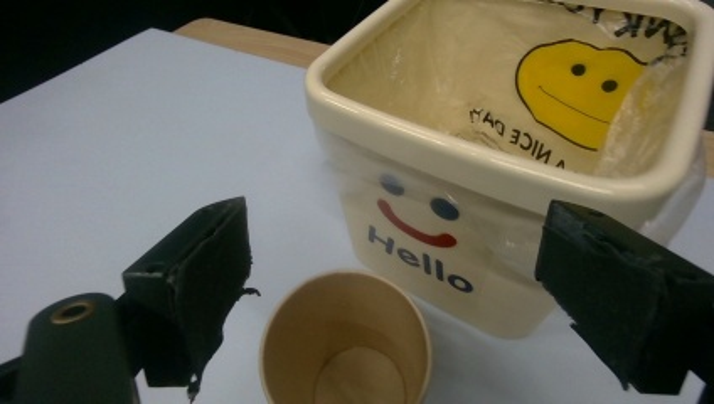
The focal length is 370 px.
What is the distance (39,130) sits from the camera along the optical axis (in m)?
0.428

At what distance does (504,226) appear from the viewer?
5.74 inches

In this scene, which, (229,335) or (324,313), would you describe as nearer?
(324,313)

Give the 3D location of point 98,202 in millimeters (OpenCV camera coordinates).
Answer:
(-241, 1, 339)

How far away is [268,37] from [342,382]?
1.709 feet

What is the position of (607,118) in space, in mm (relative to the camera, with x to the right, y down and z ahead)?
(160, -53, 232)

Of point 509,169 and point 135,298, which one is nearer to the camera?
point 135,298

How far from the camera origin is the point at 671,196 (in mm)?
115

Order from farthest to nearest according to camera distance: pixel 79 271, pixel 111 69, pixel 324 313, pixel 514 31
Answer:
pixel 111 69, pixel 79 271, pixel 514 31, pixel 324 313

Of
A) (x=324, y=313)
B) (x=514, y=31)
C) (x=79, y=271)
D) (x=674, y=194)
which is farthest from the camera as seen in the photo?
(x=79, y=271)

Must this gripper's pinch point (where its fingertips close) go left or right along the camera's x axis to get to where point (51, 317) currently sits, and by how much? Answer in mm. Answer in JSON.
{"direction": "left", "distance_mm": 58}

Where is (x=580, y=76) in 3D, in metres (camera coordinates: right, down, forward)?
(0.142, -0.080, 0.231)

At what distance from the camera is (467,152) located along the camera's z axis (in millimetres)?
132

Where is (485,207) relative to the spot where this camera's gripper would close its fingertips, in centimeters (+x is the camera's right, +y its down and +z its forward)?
(4.2, -0.4, 3.1)

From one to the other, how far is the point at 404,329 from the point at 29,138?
48.5 cm

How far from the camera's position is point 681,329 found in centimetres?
6.1

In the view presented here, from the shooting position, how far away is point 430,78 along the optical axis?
0.279 m

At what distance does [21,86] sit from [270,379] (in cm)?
66.0

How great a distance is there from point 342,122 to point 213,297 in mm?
103

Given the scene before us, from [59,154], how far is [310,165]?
28.5cm

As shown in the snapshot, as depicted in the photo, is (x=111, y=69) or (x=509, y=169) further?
(x=111, y=69)

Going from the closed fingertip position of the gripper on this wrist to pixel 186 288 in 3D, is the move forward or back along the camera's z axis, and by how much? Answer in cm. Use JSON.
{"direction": "back", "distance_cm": 4.7}

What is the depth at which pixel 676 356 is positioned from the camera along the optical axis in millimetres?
63

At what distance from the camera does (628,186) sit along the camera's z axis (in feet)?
0.369

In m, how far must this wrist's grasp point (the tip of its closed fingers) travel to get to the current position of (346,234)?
0.182

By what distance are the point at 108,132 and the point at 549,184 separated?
459mm

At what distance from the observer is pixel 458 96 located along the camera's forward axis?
290 mm
